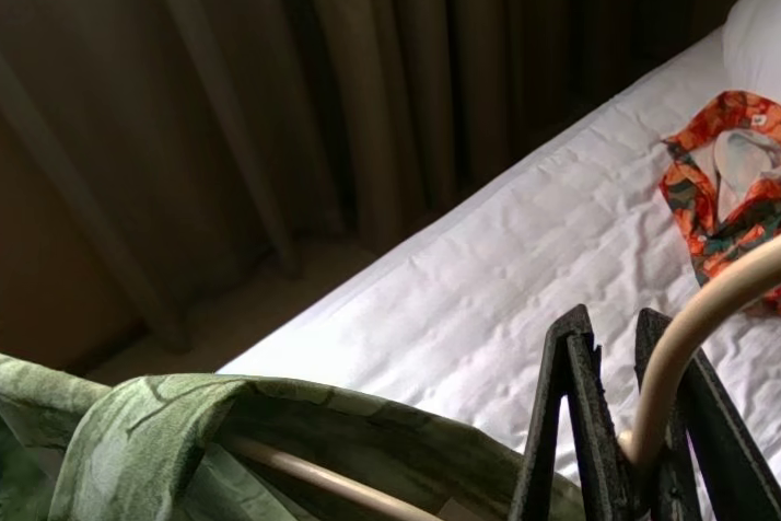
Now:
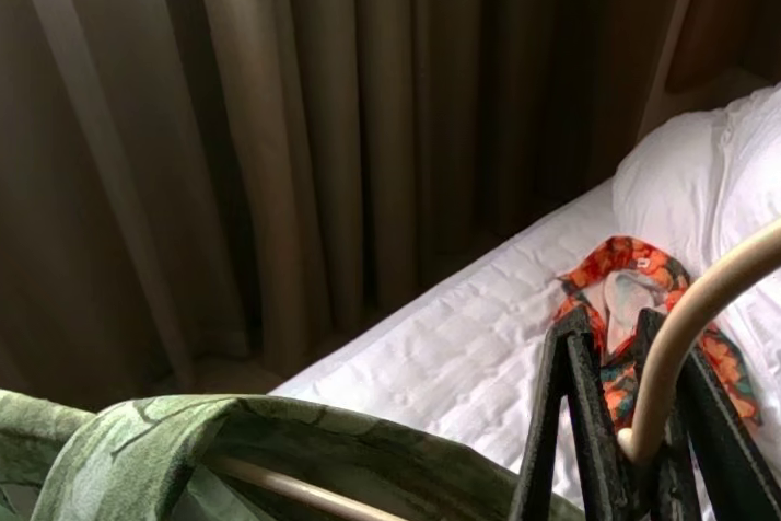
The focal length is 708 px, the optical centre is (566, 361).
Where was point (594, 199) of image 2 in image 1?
[702, 51]
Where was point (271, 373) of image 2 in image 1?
[366, 250]
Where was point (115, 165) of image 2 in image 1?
[202, 39]
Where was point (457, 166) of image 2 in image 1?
[548, 25]
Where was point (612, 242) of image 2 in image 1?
[723, 98]
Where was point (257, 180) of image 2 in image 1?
[342, 48]
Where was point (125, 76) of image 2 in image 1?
out of view
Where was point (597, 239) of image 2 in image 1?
[707, 95]
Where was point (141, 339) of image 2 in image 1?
[244, 221]
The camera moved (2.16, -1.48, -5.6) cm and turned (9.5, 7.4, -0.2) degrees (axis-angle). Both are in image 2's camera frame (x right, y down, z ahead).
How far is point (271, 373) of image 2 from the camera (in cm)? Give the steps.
Match in image 1: (366, 250)
Lens distortion: small
Without the rotation = (366, 250) rotated by (-9.5, -7.4, 0.2) degrees = (266, 365)
Parallax in y = 365 - 373 = -8 px, too small to triangulate
Depth by eye: about 199.5 cm
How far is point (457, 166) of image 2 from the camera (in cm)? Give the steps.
Match in image 1: (548, 25)
Lens distortion: small
Without the rotation = (548, 25) rotated by (-9.5, -7.4, 0.2) degrees = (460, 157)
Parallax in y = 157 - 166 = -9 px, too small to triangulate
Depth by eye: about 200.4 cm
